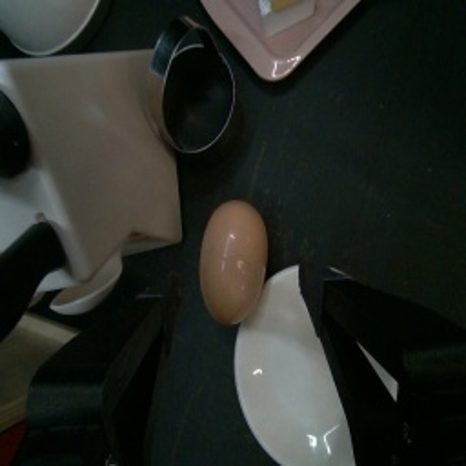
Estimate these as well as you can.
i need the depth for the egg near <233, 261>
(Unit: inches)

The egg near <233, 261> sits about 7.2in away.

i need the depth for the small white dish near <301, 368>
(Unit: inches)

The small white dish near <301, 368> sits about 7.7in away.

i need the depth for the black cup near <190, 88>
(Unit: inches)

The black cup near <190, 88> sits about 9.8in away.

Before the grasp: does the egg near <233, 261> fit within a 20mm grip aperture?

No.

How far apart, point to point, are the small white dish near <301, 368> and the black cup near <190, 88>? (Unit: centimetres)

About 19.3cm, straight-line.

